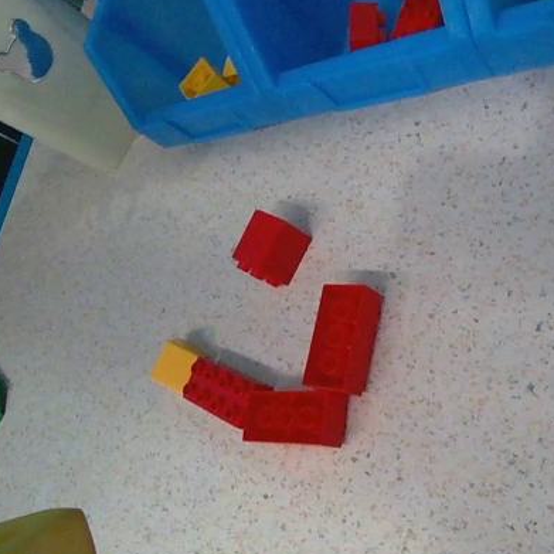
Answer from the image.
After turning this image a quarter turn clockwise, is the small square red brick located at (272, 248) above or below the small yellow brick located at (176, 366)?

Below

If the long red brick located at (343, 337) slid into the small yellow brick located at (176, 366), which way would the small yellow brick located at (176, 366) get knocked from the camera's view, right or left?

Left

